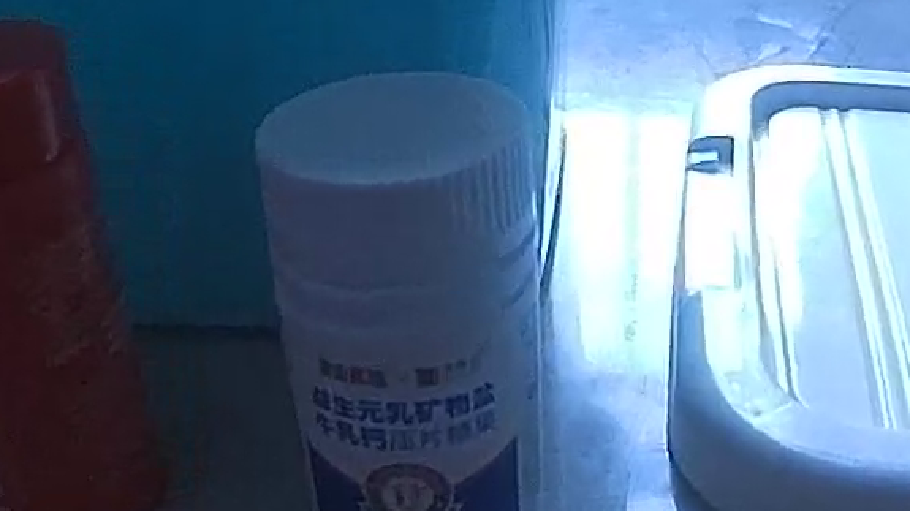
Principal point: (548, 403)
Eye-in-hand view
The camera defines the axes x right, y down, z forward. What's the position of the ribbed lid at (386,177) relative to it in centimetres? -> [-2.0, -3.0, 18.3]
